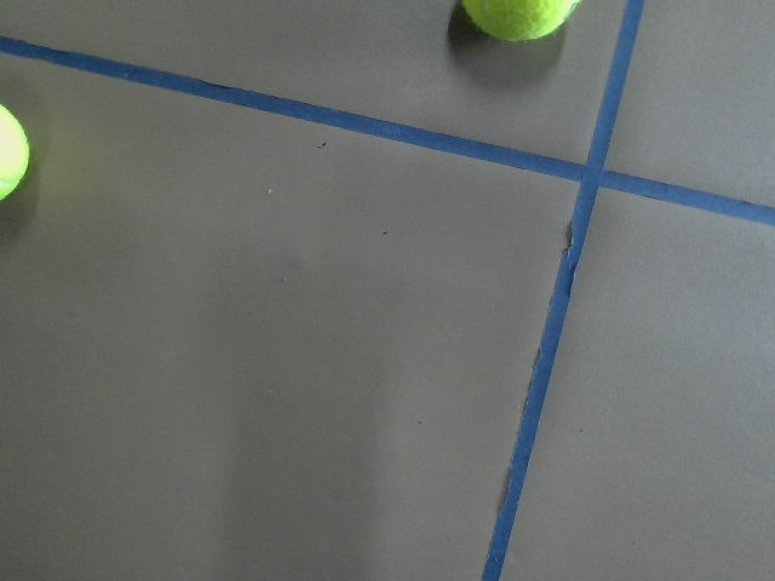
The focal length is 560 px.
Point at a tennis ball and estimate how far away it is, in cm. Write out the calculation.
Pixel: (504, 18)
Opposite edges: (472, 20), (564, 20)
Size in the image = 564 - 472 = 92 px
Physical size: about 4.8 cm
Depth = focal length * physical size / size in the image = 560 * 4.8 / 92 = 29.2 cm
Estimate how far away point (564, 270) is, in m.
0.33
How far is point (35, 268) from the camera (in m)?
0.35
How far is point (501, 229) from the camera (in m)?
0.33
